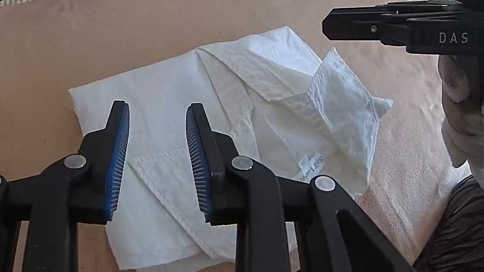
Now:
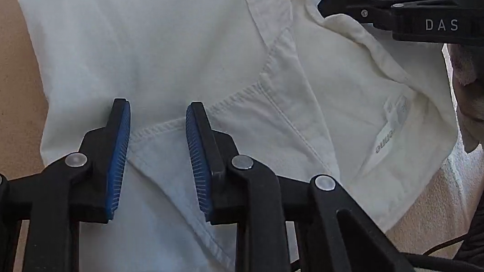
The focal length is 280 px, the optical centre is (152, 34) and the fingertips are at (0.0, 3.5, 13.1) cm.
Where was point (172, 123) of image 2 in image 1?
[170, 154]
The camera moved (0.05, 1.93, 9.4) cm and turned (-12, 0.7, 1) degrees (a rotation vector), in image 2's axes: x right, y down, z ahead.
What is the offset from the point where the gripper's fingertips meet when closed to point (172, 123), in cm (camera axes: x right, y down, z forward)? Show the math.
In image 1: (170, 154)
Lens distortion: too large to triangulate
Depth ≈ 13.3 cm
Right of the camera ≈ 0.9 cm
Down from the camera ≈ 4.4 cm
Offset = (right, down, depth) - fingertips = (0.9, 4.4, 13.3) - (0.0, 3.5, 13.1) = (0.9, 0.9, 0.2) cm
Between the fingers? yes
